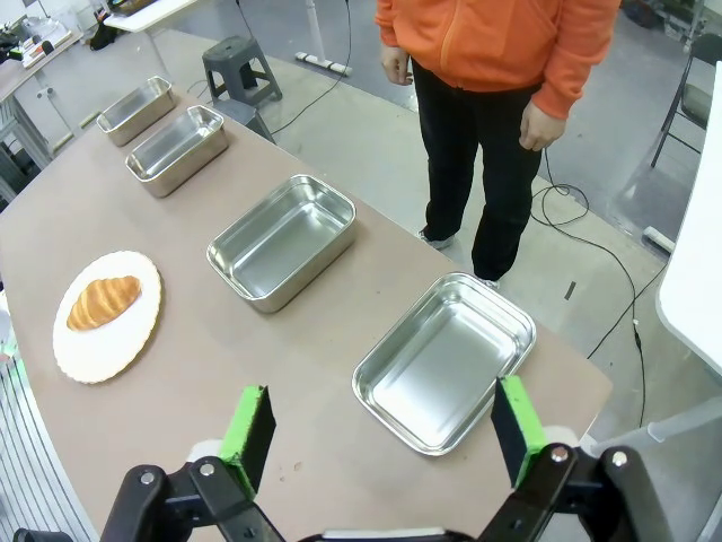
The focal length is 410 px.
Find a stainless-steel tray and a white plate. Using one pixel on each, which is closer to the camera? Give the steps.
Stainless-steel tray: at (287, 239), depth ~ 57.0 cm
White plate: at (91, 356), depth ~ 50.2 cm
Comparison: 50.2 < 57.0
Answer: white plate
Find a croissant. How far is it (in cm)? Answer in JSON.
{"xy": [106, 298], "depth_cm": 51.3}
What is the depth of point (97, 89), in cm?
318.2
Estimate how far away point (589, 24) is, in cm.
48.5
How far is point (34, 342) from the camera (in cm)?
53.8
